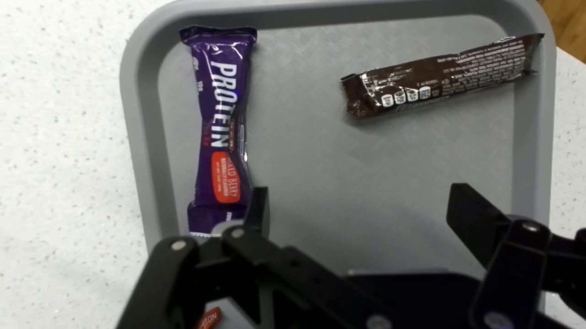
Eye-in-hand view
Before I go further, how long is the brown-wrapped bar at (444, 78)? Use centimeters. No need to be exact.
~13 centimetres
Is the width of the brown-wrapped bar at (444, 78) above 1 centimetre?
yes
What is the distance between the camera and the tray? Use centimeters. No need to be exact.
~26 centimetres
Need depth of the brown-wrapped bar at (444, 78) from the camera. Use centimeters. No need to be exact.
~22 centimetres
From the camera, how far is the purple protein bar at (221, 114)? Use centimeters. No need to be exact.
~22 centimetres
